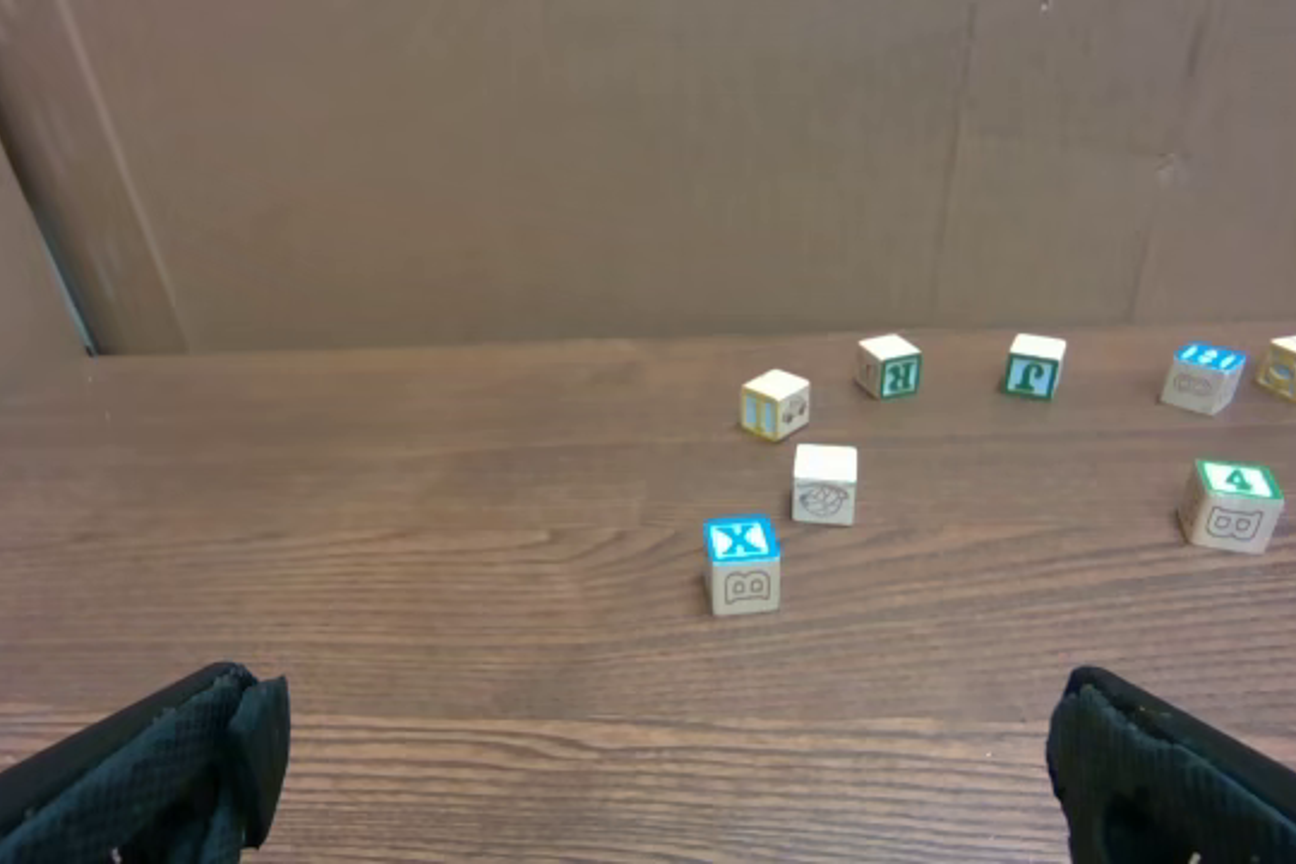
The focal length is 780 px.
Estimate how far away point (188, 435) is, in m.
0.539
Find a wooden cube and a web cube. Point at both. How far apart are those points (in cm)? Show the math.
Wooden cube: pixel (1230, 505), depth ≈ 35.2 cm
Web cube: pixel (1208, 368), depth ≈ 45.9 cm
Offset across the image ≈ 9.9 cm
Depth offset = 45.9 − 35.2 = 10.7 cm
Total distance = √(offset across the image² + depth offset²) = √(9.9² + 10.7²) = 14.6 cm
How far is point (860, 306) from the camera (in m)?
0.613
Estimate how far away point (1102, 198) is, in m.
0.552
